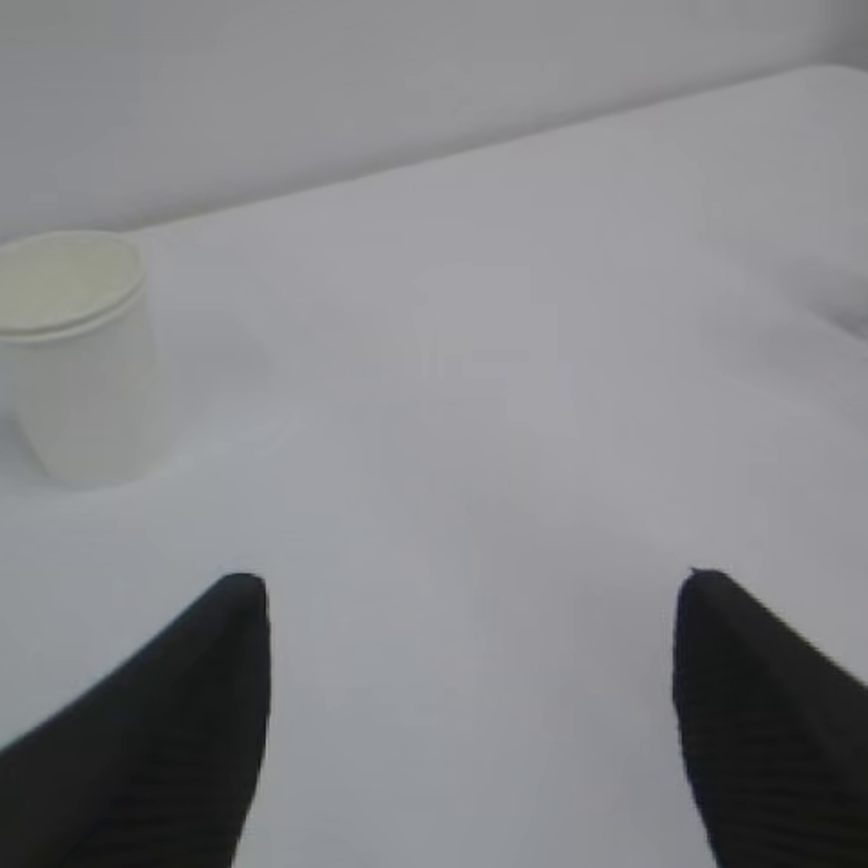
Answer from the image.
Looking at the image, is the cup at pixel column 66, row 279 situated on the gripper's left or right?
left
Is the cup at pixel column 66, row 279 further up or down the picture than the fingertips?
up
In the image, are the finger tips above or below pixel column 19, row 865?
above
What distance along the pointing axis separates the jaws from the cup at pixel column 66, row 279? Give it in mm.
263
